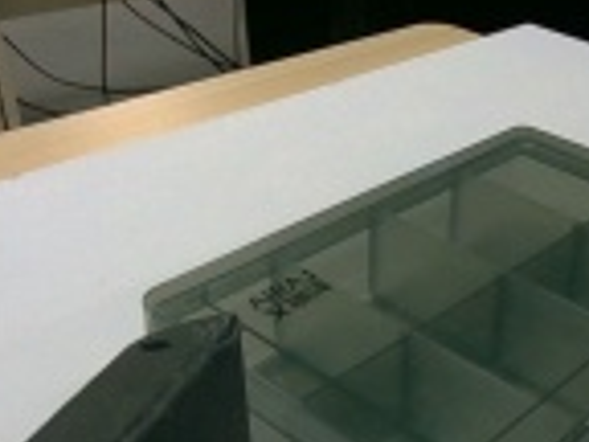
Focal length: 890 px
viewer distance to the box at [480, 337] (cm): 29.7
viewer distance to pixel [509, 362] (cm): 30.6
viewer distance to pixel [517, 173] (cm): 37.9
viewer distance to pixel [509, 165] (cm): 38.2
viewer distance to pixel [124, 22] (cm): 242.8
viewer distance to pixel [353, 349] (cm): 27.3
